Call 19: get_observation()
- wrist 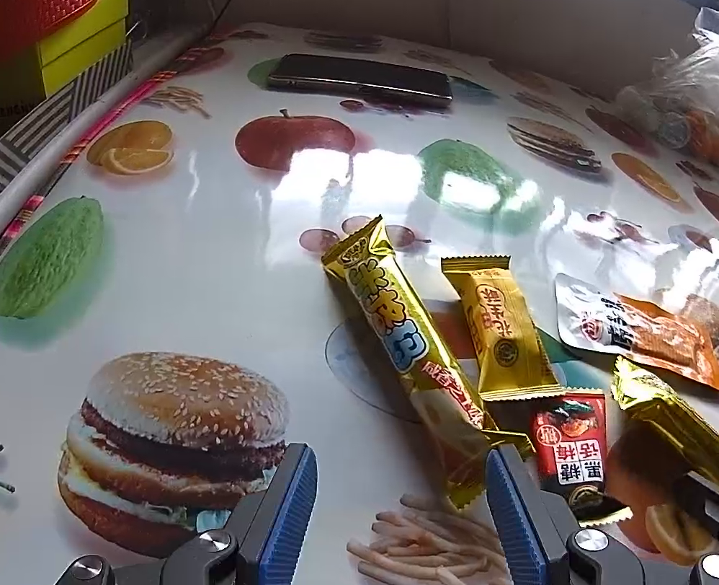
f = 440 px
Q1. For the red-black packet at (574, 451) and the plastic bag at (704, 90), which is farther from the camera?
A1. The plastic bag

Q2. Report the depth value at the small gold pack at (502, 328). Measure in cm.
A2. Roughly 18.0 cm

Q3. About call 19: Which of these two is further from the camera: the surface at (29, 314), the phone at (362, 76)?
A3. The phone at (362, 76)

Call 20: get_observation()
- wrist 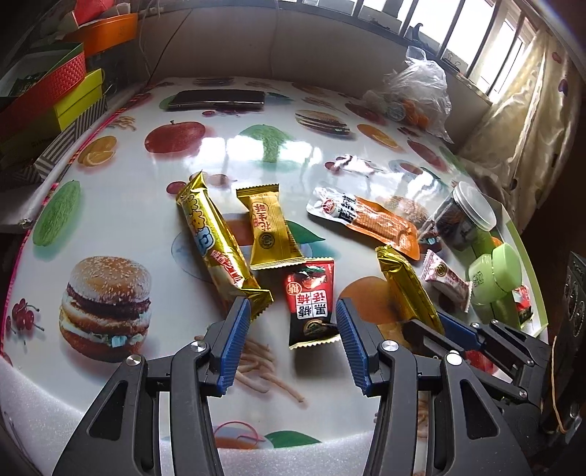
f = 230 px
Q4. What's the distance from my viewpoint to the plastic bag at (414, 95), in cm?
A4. Roughly 36.6 cm

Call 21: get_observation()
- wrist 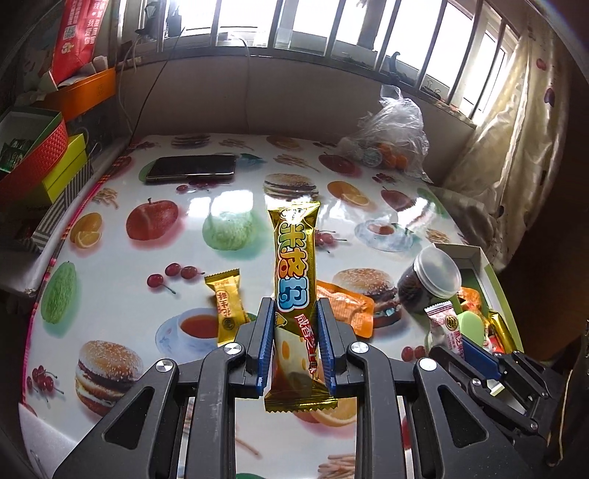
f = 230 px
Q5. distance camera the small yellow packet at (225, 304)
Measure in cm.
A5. Roughly 20.2 cm

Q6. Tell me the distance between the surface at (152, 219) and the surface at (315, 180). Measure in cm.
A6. Roughly 28.0 cm

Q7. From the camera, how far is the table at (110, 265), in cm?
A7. Roughly 21.3 cm

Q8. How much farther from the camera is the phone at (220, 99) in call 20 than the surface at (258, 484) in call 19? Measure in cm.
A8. 15.1 cm

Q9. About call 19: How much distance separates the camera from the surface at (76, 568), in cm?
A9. Roughly 6.1 cm

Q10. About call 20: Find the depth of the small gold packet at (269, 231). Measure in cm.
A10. Roughly 16.0 cm

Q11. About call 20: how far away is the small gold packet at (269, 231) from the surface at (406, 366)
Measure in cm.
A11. Roughly 12.4 cm

